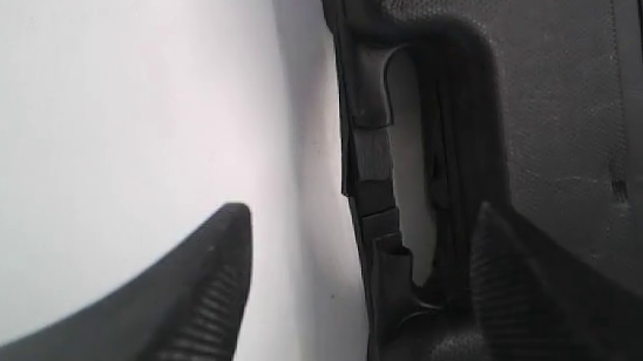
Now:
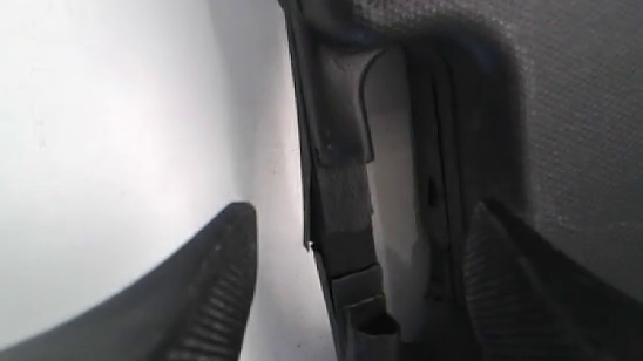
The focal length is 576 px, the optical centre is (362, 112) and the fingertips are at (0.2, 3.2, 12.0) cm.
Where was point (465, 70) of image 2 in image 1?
[457, 60]
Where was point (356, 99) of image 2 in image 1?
[381, 80]
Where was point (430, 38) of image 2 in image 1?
[431, 34]
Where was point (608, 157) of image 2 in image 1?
[561, 125]
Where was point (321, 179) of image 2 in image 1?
[356, 139]
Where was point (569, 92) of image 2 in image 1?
[530, 75]
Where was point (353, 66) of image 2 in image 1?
[380, 57]
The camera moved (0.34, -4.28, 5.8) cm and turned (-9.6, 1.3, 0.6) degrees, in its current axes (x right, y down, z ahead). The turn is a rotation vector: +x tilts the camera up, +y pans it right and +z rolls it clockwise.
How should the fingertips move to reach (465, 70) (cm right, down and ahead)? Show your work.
In image 1: (457, 60)
Lens distortion: small
Corrected for the turn = (457, 60) rotated by (9.6, -1.3, -0.6) degrees = (445, -40)
Disparity in y = -40 − 70 = -110 px
Pixels from centre = -40 − 112 = -152 px
Depth = (focal length × move down − pixels from centre × move ahead) ÷ disparity = (576 × (-4.28) − (-152) × 5.8) ÷ (-110) = (-2465.28 − (-881.6)) ÷ (-110) = -1583.68 ÷ (-110) = 14.4 cm
Right of the camera = (x − centre x) × depth ÷ focal length = (465 − 362) × 14.4 ÷ 576 = 2.6 cm
Down from the camera = (y − centre y) × depth ÷ focal length = (70 − 112) × 14.4 ÷ 576 = -1.1 cm
Offset = (right, down, depth) − fingertips = (2.6, -1.1, 14.4) − (0.2, 3.2, 12.0) = (2.4, -4.3, 2.4) cm
Between the fingers? no
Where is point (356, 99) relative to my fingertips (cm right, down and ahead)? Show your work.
In image 1: (381, 80)
Lens distortion: small
Corrected for the turn = (381, 80) rotated by (9.6, -1.3, -0.6) degrees = (367, -19)
Disparity in y = -19 − 99 = -118 px
Pixels from centre = -19 − 112 = -131 px
Depth = (focal length × move down − pixels from centre × move ahead) ÷ disparity = (576 × (-4.28) − (-131) × 5.8) ÷ (-118) = (-2465.28 − (-759.8)) ÷ (-118) = -1705.48 ÷ (-118) = 14.5 cm
Right of the camera = (x − centre x) × depth ÷ focal length = (356 − 362) × 14.5 ÷ 576 = -0.2 cm
Down from the camera = (y − centre y) × depth ÷ focal length = (99 − 112) × 14.5 ÷ 576 = -0.3 cm
Offset = (right, down, depth) − fingertips = (-0.2, -0.3, 14.5) − (0.2, 3.2, 12.0) = (-0.4, -3.5, 2.5) cm
Between the fingers? no
